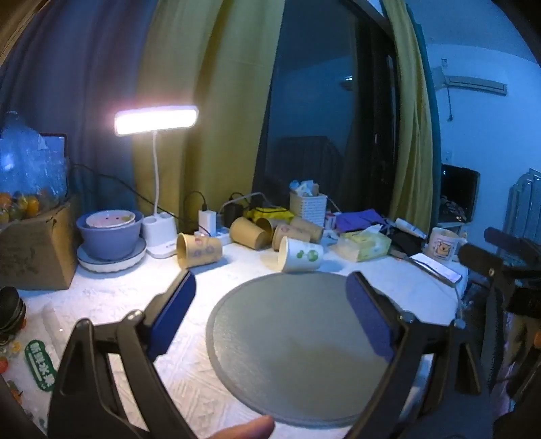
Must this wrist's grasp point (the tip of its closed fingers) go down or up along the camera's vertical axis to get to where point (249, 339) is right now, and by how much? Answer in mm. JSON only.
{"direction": "down", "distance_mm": 121}

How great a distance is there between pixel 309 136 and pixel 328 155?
16.9 cm

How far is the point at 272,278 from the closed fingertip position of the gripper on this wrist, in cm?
26.9

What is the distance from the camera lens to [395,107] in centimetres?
104.1

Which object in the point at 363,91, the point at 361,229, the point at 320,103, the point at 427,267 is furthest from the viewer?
the point at 363,91

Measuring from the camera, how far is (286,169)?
824 mm

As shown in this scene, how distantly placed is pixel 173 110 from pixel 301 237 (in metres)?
0.386

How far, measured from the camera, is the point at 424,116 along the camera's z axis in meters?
0.926

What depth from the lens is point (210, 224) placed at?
50.7 centimetres

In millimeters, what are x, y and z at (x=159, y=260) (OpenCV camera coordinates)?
(-241, 92, 408)

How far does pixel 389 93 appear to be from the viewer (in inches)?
42.09

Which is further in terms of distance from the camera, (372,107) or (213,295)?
(372,107)

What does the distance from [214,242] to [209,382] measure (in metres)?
0.284

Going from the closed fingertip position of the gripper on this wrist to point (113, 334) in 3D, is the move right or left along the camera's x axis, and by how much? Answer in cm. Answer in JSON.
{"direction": "left", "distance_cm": 6.2}

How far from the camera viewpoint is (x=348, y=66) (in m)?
0.923

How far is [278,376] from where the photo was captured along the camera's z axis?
18.0 centimetres

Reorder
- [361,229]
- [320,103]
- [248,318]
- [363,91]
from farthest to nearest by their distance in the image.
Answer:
1. [363,91]
2. [320,103]
3. [361,229]
4. [248,318]

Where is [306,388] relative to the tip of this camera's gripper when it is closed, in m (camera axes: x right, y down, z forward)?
(0.040, 0.146, 0.033)

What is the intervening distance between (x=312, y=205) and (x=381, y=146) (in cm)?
86.5

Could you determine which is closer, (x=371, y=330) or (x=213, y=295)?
(x=371, y=330)

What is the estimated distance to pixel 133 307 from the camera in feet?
0.819

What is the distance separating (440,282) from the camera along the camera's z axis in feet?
1.161

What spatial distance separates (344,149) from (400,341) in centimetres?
117.0

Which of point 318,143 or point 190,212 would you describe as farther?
point 318,143

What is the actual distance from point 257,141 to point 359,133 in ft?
2.900

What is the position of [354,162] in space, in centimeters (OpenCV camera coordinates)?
(52.5, -34.2, 115.9)

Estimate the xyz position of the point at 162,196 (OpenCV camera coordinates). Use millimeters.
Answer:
(-259, -56, 458)
